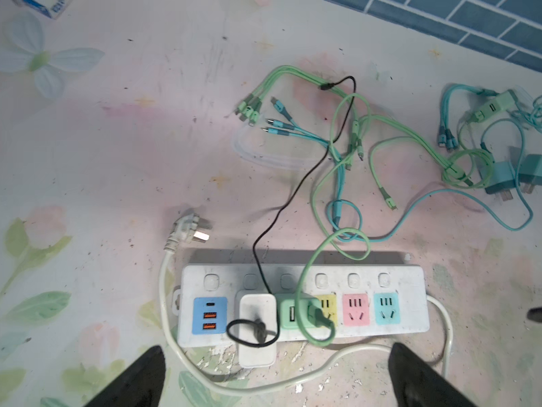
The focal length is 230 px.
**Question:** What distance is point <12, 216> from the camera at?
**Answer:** Around 24.9 centimeters

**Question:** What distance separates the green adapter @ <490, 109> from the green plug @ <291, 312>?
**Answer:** Around 48.1 centimeters

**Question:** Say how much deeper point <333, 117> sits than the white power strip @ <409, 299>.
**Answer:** Around 8.1 centimeters

